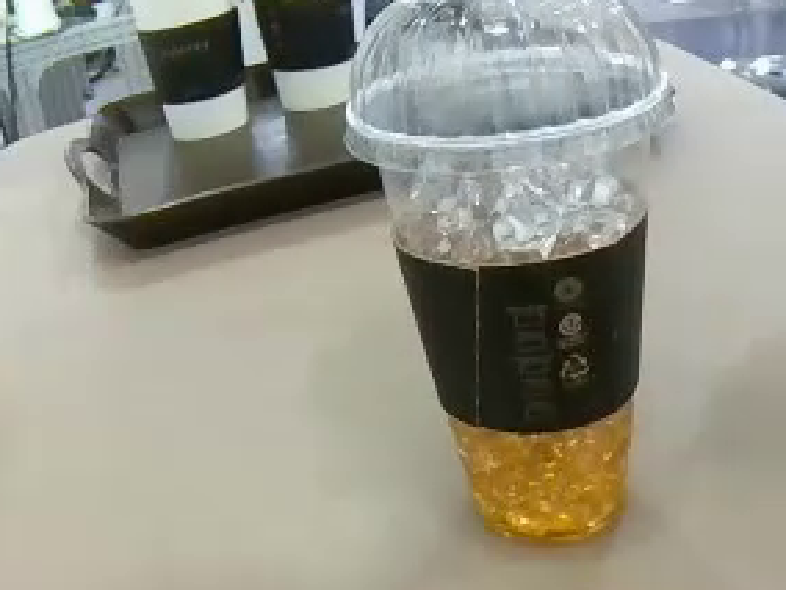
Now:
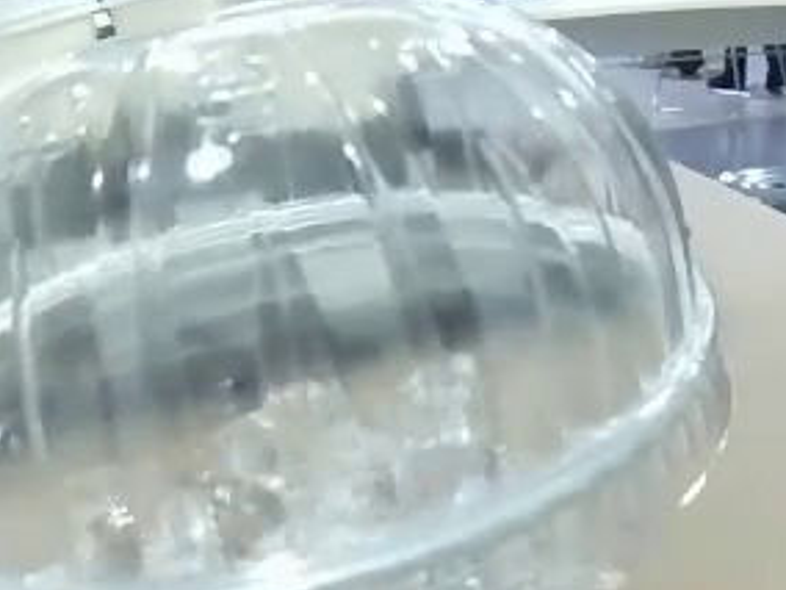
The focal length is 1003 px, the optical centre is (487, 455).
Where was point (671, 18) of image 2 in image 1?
out of view
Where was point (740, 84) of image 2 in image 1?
out of view
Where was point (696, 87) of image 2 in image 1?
out of view
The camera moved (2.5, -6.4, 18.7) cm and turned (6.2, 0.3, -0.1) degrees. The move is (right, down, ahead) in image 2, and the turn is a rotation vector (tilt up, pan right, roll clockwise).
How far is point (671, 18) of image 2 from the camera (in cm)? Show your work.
In image 1: out of view, so can't triangulate
Estimated depth ≈ 175.3 cm
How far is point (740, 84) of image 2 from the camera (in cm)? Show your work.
In image 1: out of view, so can't triangulate
Estimated depth ≈ 527.1 cm
